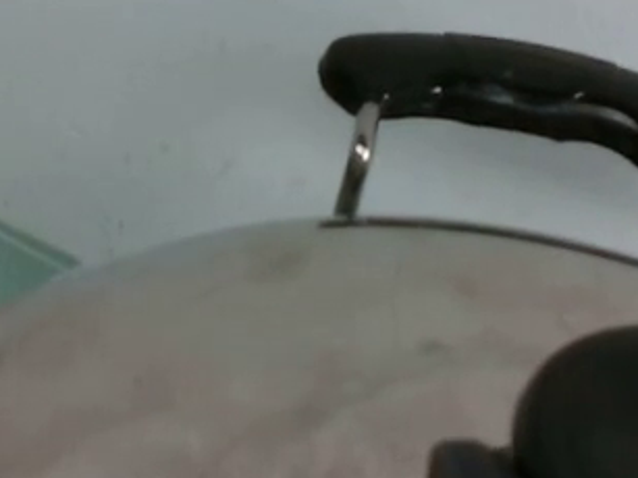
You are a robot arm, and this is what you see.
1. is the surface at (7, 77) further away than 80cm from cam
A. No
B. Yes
A
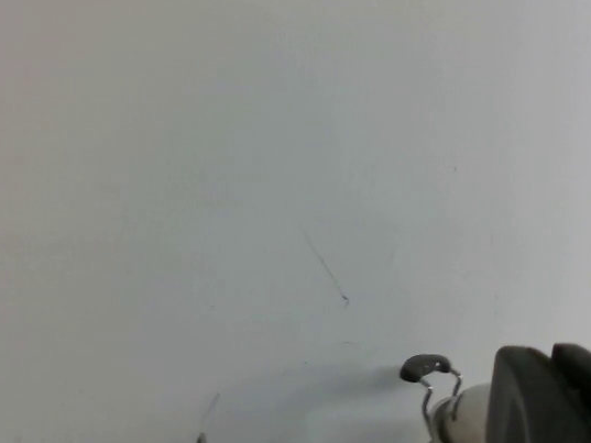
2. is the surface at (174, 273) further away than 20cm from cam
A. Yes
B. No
A
